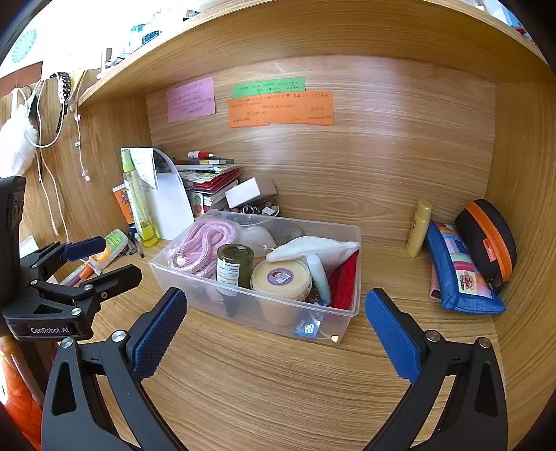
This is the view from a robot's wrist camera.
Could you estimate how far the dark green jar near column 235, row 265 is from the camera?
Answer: The camera is 22.0 cm from the dark green jar near column 235, row 265.
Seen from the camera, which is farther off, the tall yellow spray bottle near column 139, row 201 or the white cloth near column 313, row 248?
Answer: I think the tall yellow spray bottle.
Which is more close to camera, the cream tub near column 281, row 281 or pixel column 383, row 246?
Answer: The cream tub near column 281, row 281 is closer.
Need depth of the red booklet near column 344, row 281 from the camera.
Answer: The red booklet near column 344, row 281 sits about 22.7 cm away.
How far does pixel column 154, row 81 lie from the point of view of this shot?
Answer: 29.6 cm.
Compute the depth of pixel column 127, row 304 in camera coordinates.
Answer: Roughly 27.8 cm from the viewpoint.
